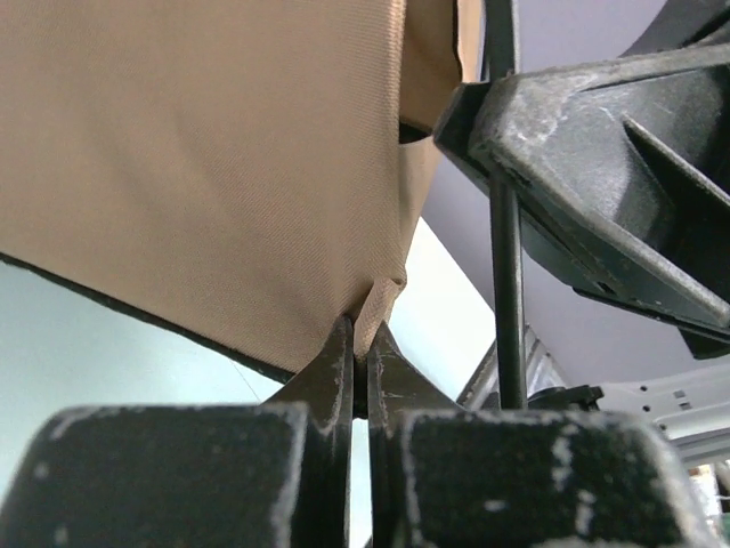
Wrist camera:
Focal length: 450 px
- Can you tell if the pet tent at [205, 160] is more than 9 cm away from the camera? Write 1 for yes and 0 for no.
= 1
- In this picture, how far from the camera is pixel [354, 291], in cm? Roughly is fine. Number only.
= 14
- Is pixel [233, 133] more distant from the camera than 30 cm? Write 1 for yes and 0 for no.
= 0
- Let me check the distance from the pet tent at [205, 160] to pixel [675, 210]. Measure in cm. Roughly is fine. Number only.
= 15
